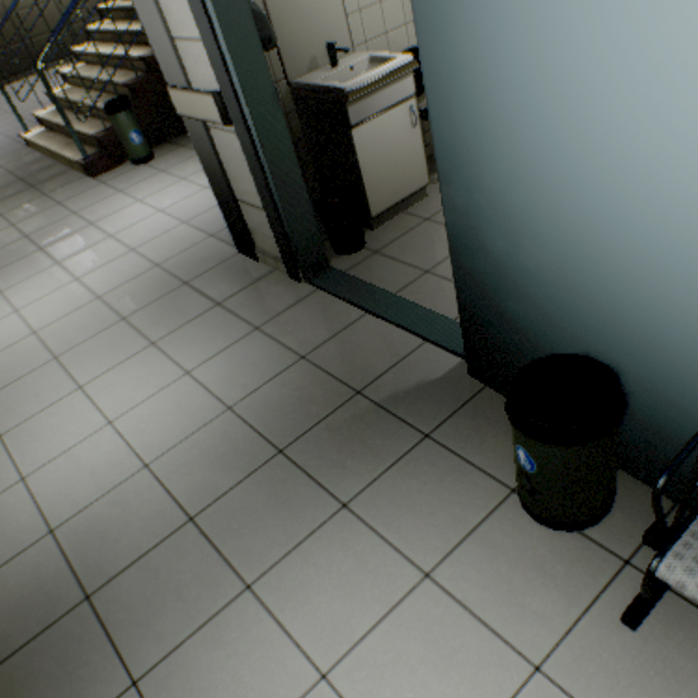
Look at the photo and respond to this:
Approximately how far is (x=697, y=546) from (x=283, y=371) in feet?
7.50

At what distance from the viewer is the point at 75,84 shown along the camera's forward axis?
8.60 m

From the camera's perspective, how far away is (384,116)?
4.08 m

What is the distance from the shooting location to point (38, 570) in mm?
2645

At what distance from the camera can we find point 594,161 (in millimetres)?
1658

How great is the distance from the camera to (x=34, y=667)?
2263 millimetres

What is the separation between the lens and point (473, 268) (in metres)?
2.40

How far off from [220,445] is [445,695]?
5.38 feet

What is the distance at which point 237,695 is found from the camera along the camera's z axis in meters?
1.97

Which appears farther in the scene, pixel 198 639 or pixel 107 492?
pixel 107 492

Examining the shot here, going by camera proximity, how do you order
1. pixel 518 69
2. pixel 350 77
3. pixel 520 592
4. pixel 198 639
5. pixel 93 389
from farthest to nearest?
pixel 350 77 > pixel 93 389 > pixel 198 639 > pixel 520 592 > pixel 518 69

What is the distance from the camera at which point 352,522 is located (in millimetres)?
2413

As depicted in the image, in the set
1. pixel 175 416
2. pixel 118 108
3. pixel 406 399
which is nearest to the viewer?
pixel 406 399

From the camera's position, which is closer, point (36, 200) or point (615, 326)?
point (615, 326)

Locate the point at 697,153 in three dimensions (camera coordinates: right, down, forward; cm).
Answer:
(83, -46, 140)

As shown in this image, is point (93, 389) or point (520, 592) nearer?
point (520, 592)

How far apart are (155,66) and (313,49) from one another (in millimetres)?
3538

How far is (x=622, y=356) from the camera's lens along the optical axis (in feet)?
6.34

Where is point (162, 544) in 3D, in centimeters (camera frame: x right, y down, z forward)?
(-80, 86, 258)

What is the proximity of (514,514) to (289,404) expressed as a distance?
1330 millimetres

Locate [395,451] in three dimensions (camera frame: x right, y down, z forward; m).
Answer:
(0.22, 0.47, 2.66)

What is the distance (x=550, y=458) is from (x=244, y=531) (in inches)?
52.5

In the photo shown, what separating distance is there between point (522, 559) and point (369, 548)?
1.93ft
